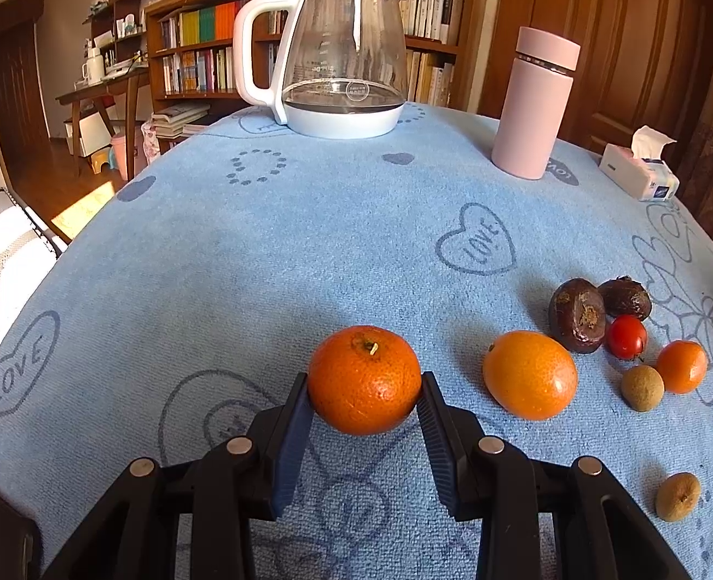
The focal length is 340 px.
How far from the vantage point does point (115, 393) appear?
4.69 inches

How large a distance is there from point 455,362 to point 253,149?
256 mm

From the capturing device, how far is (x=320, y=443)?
0.121 metres

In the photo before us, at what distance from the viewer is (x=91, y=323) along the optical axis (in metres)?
0.142

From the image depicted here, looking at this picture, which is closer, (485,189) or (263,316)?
(263,316)

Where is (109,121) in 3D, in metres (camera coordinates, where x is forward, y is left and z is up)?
(1.969, 2.062, 1.398)

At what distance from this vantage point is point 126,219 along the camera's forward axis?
0.656 feet

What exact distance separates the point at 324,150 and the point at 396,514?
0.288 meters

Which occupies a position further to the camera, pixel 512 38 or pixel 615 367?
pixel 512 38

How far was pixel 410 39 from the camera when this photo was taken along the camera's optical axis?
811 mm

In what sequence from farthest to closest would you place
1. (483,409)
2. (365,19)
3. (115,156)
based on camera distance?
1. (115,156)
2. (365,19)
3. (483,409)

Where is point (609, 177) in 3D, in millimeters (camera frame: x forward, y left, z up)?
(367, -366, 166)

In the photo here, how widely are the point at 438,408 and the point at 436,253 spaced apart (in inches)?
5.07

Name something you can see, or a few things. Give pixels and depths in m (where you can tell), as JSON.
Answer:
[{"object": "stemmed round orange tangerine", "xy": [364, 379], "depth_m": 0.098}, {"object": "red cherry tomato", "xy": [626, 337], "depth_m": 0.148}, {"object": "pink cylindrical flask", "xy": [534, 104], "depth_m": 0.256}, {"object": "round brown longan", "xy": [642, 387], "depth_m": 0.123}, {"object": "small orange mandarin", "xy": [682, 367]}, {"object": "white tissue pack", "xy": [639, 178], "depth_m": 0.317}]

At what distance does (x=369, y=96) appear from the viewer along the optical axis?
0.303 m

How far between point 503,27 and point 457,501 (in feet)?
4.270

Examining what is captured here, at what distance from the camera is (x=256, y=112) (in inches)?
14.56

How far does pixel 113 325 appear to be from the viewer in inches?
5.65
